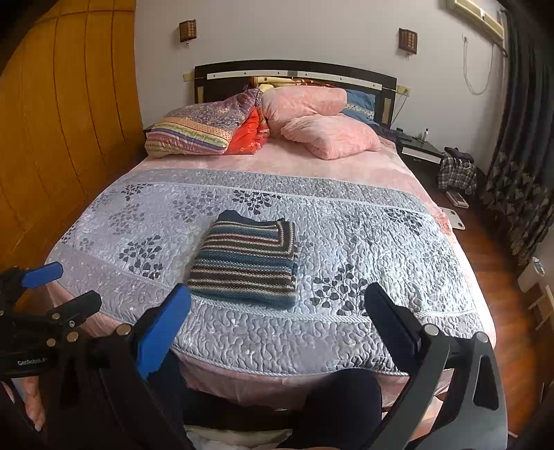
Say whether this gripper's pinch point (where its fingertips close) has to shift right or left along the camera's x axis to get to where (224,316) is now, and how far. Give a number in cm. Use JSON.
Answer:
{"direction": "left", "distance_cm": 12.0}

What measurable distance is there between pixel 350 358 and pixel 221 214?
1.696 ft

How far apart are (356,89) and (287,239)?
1.77 meters

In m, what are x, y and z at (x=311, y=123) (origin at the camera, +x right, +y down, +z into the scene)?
(0.187, -0.577, 1.073)

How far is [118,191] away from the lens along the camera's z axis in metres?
0.84

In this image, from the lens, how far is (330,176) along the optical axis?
0.95 metres

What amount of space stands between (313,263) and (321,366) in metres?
0.28

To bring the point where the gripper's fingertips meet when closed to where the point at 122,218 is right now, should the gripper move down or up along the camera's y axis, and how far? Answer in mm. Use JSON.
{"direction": "up", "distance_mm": 69}

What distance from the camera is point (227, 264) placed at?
1.566 feet

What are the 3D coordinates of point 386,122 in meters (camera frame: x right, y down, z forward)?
(1.042, -1.005, 1.664)

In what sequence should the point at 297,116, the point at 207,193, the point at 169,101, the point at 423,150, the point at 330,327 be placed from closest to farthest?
the point at 330,327
the point at 207,193
the point at 297,116
the point at 423,150
the point at 169,101

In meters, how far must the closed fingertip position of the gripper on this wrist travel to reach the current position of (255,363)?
0.33

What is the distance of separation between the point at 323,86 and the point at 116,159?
219.9cm

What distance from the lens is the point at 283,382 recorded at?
0.35m

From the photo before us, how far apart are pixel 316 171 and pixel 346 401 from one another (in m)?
0.92

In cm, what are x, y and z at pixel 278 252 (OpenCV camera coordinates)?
(0.2, 6.0, 51.3)

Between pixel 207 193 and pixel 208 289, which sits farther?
pixel 207 193

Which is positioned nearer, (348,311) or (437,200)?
(348,311)

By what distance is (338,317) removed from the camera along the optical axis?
0.44 meters

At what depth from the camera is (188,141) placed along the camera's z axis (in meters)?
0.98

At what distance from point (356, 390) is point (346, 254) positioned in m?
0.38

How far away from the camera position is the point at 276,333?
410mm

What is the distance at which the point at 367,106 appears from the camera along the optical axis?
1.54 m

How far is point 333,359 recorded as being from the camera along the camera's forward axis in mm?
357

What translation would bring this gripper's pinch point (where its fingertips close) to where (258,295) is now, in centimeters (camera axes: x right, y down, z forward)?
(-4.3, 10.9, 30.5)

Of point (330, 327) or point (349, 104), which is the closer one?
point (330, 327)

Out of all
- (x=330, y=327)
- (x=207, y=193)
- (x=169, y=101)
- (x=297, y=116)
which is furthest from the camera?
(x=169, y=101)
